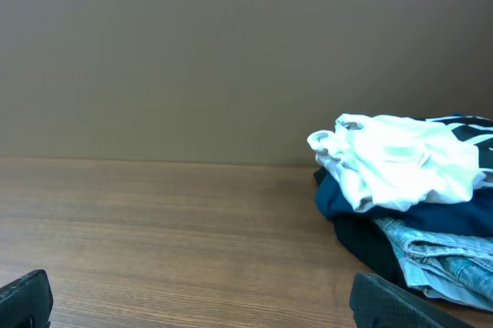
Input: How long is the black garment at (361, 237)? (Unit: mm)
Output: 108 mm
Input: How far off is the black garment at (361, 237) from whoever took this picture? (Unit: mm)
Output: 369 mm
